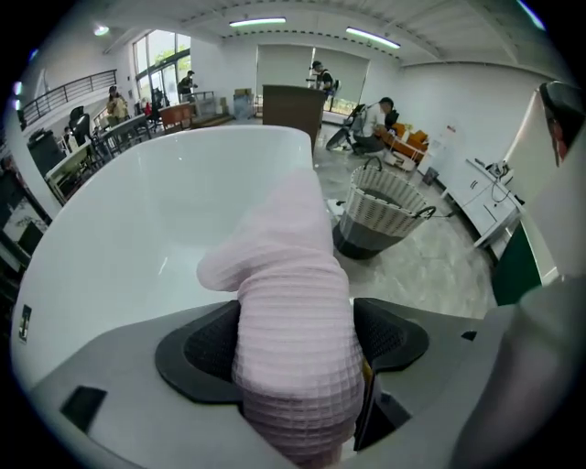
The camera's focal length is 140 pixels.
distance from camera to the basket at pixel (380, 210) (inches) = 18
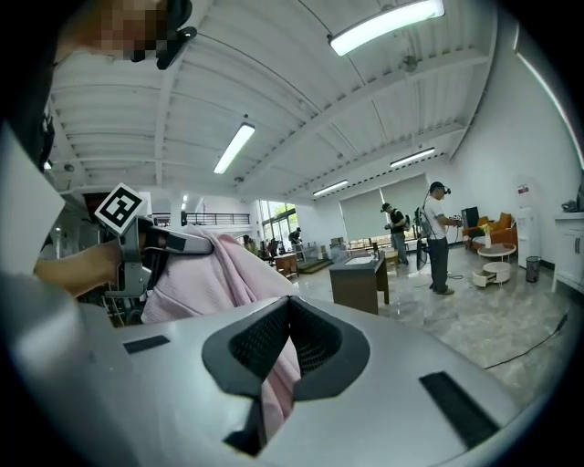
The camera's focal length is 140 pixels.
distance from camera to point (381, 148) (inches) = 105
